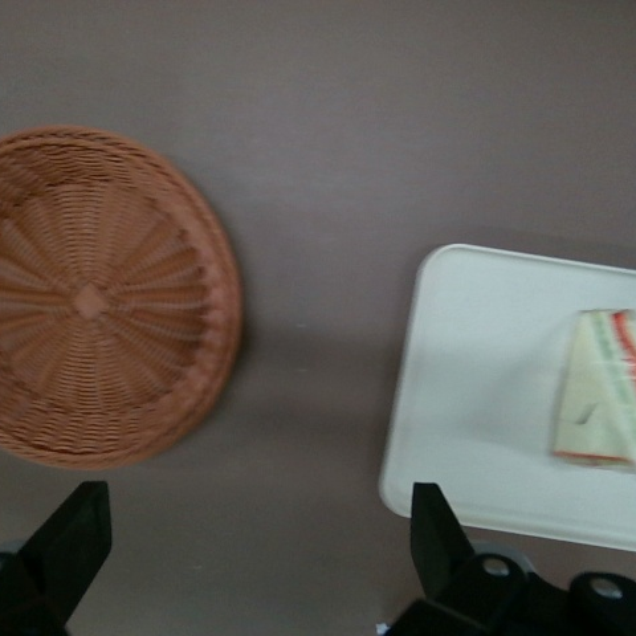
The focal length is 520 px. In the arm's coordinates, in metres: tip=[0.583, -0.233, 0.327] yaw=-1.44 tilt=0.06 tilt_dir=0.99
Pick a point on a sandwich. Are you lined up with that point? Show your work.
Sandwich: at (612, 387)
Spot straight below the gripper: (304, 337)
Offset right in the picture: about 0.254 m
Offset up in the picture: about -0.033 m
Picture right, in the arm's axes = (cos(yaw), sin(yaw)) = (cos(-1.44), sin(-1.44)) = (0.130, -0.991)
Picture up, in the arm's axes = (-sin(yaw), cos(yaw)) = (0.991, 0.130)
Move = offset right * picture right + offset up * picture up = 0.254 * (0.130, -0.991) + (-0.033) * (0.991, 0.130) = (0.000, -0.256) m
New position = tip + move = (0.583, -0.233) + (0.000, -0.256) = (0.583, -0.489) m
Length of the move = sqrt(0.000^2 + (-0.256)^2) = 0.256 m
Lined up (within 0.02 m)? 0.256 >= 0.02, so no
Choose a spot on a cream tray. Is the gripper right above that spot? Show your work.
Cream tray: at (472, 384)
Spot straight below the gripper: (304, 337)
Offset right in the picture: about 0.157 m
Offset up in the picture: about -0.046 m
Picture right, in the arm's axes = (cos(yaw), sin(yaw)) = (cos(-1.44), sin(-1.44)) = (0.130, -0.991)
Picture up, in the arm's axes = (-sin(yaw), cos(yaw)) = (0.991, 0.130)
Move = offset right * picture right + offset up * picture up = 0.157 * (0.130, -0.991) + (-0.046) * (0.991, 0.130) = (-0.025, -0.162) m
New position = tip + move = (0.583, -0.233) + (-0.025, -0.162) = (0.558, -0.395) m
Length of the move = sqrt((-0.025)^2 + (-0.162)^2) = 0.164 m
Lined up (within 0.02 m)? 0.164 >= 0.02, so no
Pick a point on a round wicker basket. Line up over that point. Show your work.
Round wicker basket: at (76, 296)
Spot straight below the gripper: (304, 337)
Offset right in the picture: about -0.211 m
Offset up in the picture: about 0.042 m
Picture right, in the arm's axes = (cos(yaw), sin(yaw)) = (cos(-1.44), sin(-1.44)) = (0.130, -0.991)
Picture up, in the arm's axes = (-sin(yaw), cos(yaw)) = (0.991, 0.130)
Move = offset right * picture right + offset up * picture up = -0.211 * (0.130, -0.991) + 0.042 * (0.991, 0.130) = (0.014, 0.215) m
New position = tip + move = (0.583, -0.233) + (0.014, 0.215) = (0.597, -0.018) m
Length of the move = sqrt(0.014^2 + 0.215^2) = 0.215 m
Lined up to begin with (within 0.02 m)? 0.215 >= 0.02, so no
